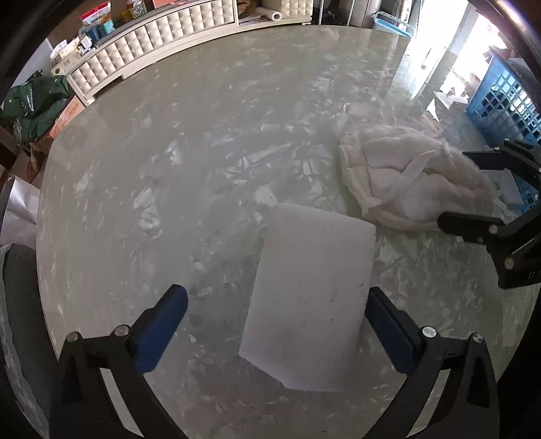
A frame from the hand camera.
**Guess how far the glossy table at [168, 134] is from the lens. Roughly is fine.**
15 cm

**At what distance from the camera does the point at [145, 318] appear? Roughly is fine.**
7 cm

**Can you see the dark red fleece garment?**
No

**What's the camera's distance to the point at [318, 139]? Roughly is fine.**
14 cm

